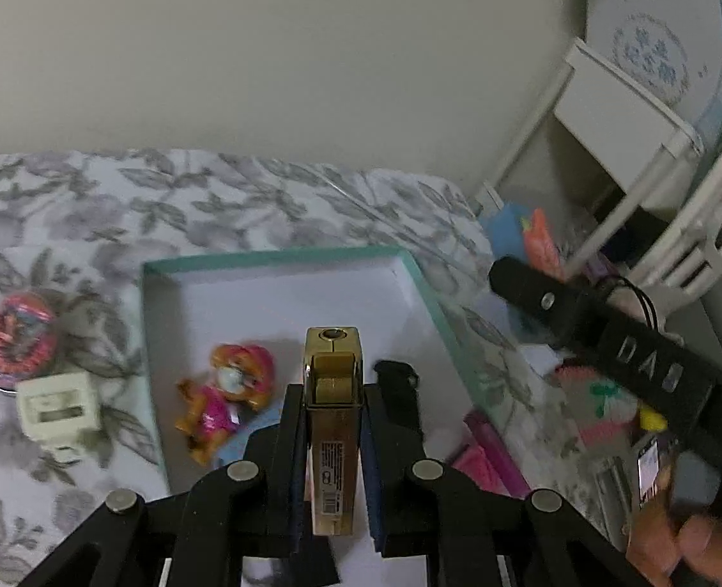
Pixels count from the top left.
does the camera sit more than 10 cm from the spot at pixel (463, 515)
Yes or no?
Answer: no
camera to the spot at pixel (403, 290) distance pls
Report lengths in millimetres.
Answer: 366 mm
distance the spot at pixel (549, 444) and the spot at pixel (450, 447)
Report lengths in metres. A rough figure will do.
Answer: 0.12 m
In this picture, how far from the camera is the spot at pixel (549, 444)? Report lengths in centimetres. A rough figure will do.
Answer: 33 cm
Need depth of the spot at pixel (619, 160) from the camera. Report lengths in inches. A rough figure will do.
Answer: 15 in
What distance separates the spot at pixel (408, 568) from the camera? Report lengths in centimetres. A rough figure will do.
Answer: 22 cm
